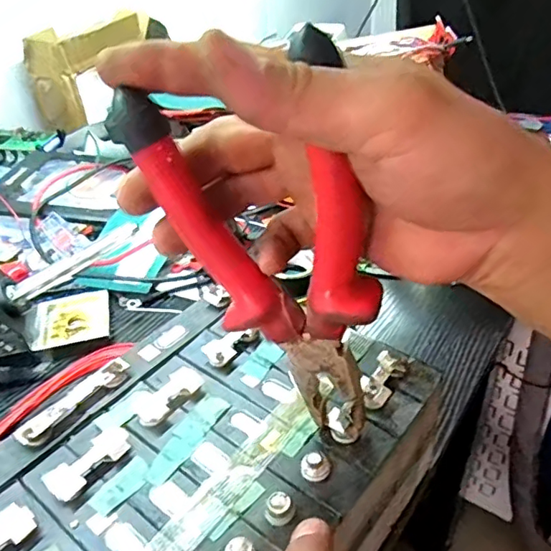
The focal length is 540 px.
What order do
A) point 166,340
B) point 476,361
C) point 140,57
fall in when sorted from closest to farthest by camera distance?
point 140,57 → point 166,340 → point 476,361

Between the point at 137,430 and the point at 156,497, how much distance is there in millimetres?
44

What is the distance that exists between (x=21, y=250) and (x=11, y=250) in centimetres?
1.4

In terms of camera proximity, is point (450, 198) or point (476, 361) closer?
point (450, 198)

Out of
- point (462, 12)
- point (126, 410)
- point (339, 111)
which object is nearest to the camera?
point (339, 111)

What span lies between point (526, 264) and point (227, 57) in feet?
0.457

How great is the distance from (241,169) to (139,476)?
167 mm

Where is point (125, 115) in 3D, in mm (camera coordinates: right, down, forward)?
(-62, -66, 224)

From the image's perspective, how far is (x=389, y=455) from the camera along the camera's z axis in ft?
0.951

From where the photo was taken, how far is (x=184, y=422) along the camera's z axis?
31.0cm

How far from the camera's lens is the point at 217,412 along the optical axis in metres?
0.314

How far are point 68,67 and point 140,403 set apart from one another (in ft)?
2.115

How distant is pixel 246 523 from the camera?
10.24 inches

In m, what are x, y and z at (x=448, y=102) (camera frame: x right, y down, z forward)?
(0.055, -0.055, 0.173)

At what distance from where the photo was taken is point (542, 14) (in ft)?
4.333

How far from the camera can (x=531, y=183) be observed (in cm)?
19.0

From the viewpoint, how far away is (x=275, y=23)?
1.377 metres

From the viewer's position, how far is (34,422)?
30.4cm

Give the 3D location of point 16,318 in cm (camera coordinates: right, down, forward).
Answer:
(-22.8, 3.8, 47.7)

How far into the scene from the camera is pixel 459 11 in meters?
1.140

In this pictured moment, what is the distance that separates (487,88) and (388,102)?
3.978 feet

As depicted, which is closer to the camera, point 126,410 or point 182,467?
point 182,467

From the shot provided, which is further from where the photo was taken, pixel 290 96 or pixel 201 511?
pixel 201 511
